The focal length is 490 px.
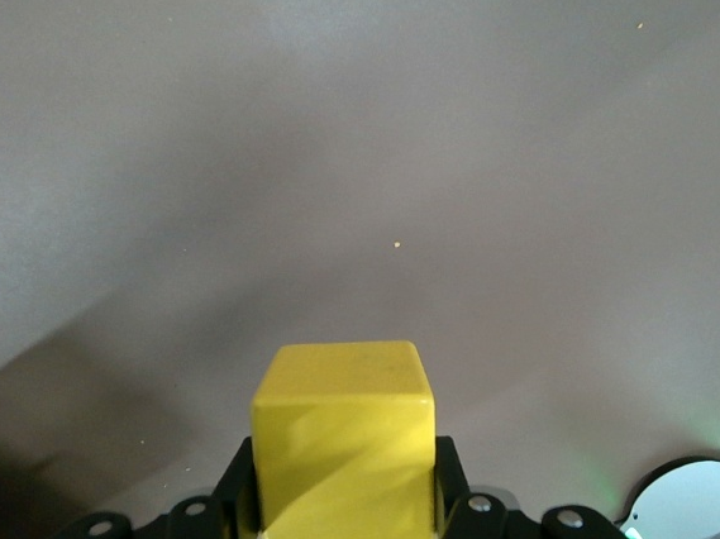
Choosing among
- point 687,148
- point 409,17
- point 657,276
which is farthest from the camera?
point 657,276

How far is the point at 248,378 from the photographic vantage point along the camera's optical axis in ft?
1.504

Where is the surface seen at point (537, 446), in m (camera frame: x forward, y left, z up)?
(0.546, -0.203, -0.202)

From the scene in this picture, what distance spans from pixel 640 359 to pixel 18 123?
598 mm

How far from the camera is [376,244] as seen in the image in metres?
0.419

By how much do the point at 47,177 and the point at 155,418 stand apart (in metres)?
0.230

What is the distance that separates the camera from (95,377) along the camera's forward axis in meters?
0.435

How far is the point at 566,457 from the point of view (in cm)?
56.1

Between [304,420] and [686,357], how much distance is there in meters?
0.543

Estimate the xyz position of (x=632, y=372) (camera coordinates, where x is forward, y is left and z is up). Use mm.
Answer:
(519, -298, -113)

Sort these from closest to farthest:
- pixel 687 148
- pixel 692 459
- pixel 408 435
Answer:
pixel 408 435 < pixel 687 148 < pixel 692 459

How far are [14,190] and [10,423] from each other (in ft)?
0.716

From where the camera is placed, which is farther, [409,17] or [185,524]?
[409,17]

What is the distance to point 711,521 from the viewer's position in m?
0.518

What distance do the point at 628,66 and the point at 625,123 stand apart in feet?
0.147

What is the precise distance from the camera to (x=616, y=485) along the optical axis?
595 mm

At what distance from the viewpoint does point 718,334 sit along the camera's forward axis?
51.2 cm

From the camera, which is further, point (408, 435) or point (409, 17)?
point (409, 17)

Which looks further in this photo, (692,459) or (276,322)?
(692,459)

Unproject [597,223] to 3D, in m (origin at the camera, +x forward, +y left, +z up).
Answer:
(0.437, -0.217, 0.042)

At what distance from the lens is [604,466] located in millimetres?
576

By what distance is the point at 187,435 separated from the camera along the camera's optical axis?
1.562 ft

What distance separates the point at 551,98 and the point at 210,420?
0.418 metres
